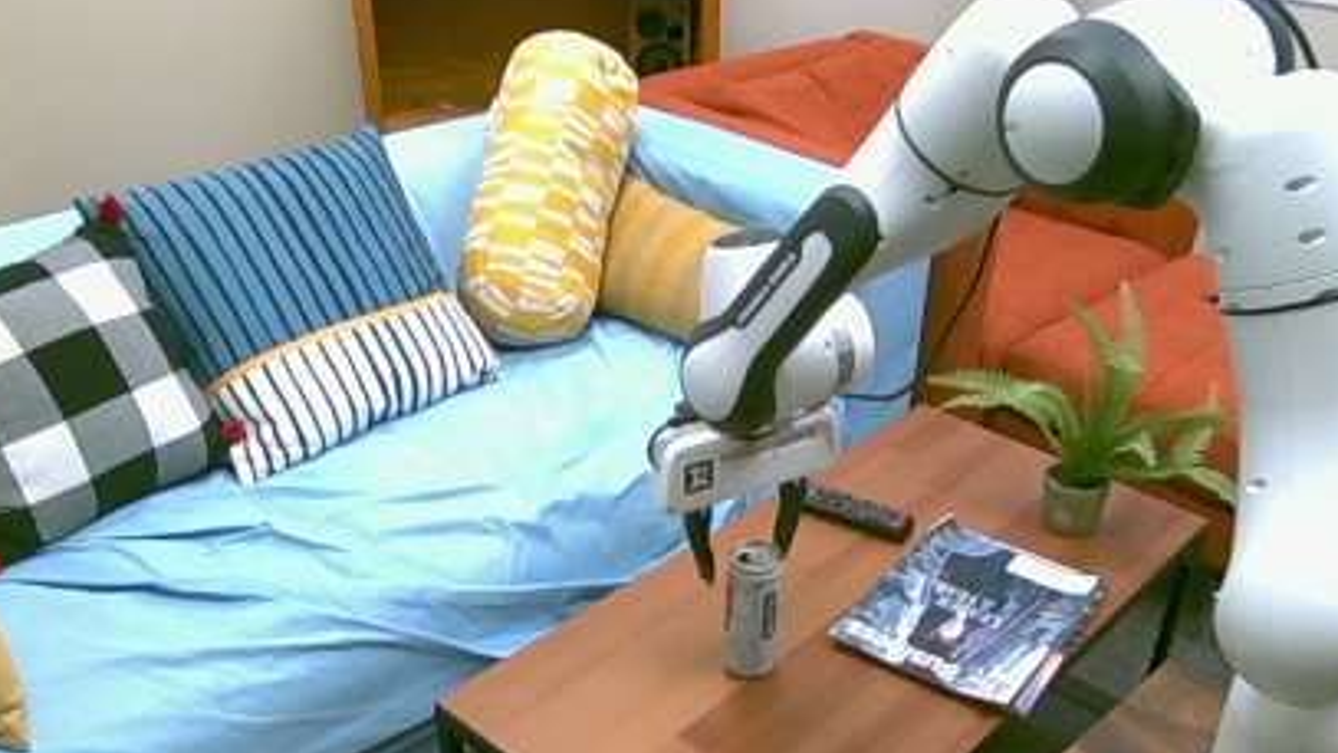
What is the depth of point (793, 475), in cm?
128.6
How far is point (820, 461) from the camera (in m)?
1.295
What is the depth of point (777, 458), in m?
1.265
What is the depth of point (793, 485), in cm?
130.2
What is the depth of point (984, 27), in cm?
83.1
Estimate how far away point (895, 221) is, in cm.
91.9
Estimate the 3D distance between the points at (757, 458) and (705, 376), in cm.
21.2
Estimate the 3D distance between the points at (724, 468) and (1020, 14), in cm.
52.0
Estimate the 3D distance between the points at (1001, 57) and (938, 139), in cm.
6.9
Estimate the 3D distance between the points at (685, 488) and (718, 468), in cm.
3.7
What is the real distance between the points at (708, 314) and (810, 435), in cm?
18.3
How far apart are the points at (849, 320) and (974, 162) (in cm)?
24.0
